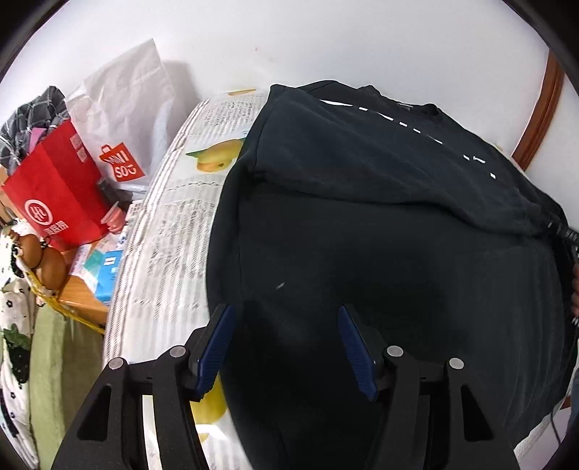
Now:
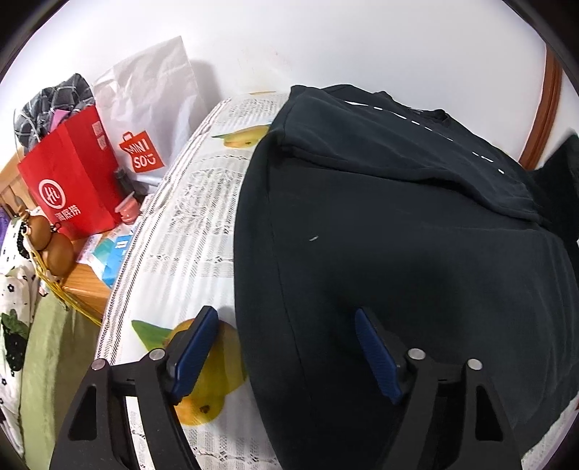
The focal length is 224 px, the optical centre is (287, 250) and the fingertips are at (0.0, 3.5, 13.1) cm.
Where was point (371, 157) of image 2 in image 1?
[349, 180]
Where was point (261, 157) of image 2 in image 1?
[231, 190]
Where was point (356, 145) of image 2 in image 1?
[334, 165]
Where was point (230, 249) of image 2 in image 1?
[204, 297]
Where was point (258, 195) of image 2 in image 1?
[228, 239]
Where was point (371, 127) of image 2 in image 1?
[352, 140]
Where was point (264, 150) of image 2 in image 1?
[235, 181]
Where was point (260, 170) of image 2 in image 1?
[229, 208]
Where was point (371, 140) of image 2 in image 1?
[351, 157]
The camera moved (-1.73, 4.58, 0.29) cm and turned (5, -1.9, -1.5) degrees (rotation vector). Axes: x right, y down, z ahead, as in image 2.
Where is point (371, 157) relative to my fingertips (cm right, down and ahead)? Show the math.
Match in image 1: (349, 180)
Lens distortion: too large to triangulate
Depth ≈ 20.0 cm
Right of the camera ≈ 8.5 cm
Down from the camera ≈ -9.5 cm
Offset = (right, down, depth) - fingertips = (8.5, -9.5, 20.0) - (0.0, 3.5, 13.1) = (8.5, -13.0, 6.9) cm
Would closing now pinch that exact spot? no
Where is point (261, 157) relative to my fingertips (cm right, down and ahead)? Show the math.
Match in image 1: (231, 190)
Lens distortion: too large to triangulate
Depth ≈ 17.8 cm
Right of the camera ≈ -2.2 cm
Down from the camera ≈ -7.9 cm
Offset = (right, down, depth) - fingertips = (-2.2, -7.9, 17.8) - (0.0, 3.5, 13.1) = (-2.2, -11.4, 4.7) cm
Would closing now pinch that exact spot? no
